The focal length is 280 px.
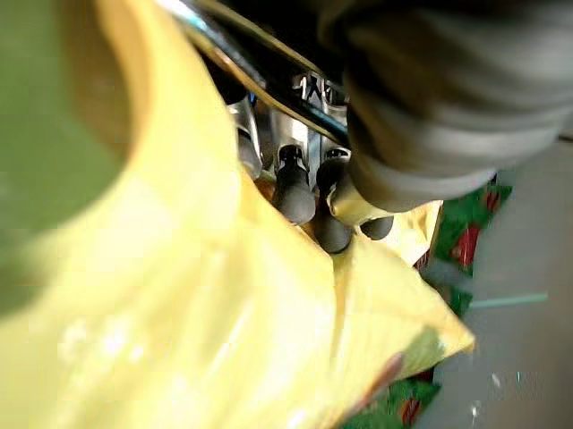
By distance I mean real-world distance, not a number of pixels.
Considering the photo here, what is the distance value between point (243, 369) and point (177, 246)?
33mm

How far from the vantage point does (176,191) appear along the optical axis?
6.2 centimetres

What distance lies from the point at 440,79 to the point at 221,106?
5.1cm

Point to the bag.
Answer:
[180, 294]

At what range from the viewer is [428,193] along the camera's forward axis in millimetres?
69

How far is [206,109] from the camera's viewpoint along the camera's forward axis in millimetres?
69

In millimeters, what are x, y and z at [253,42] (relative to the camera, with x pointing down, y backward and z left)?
(-51, -76, 11)

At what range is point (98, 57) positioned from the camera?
5.7 cm

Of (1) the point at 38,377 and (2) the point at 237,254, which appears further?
(2) the point at 237,254

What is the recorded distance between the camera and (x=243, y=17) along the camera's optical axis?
2.79 inches

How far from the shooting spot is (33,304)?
0.048m

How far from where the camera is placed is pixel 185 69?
0.214 feet

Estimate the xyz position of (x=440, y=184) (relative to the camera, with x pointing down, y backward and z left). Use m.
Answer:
(-0.011, -0.067, -0.035)

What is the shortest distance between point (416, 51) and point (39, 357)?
0.081m

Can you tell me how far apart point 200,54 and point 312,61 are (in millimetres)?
33

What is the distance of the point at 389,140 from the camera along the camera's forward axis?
0.197 ft
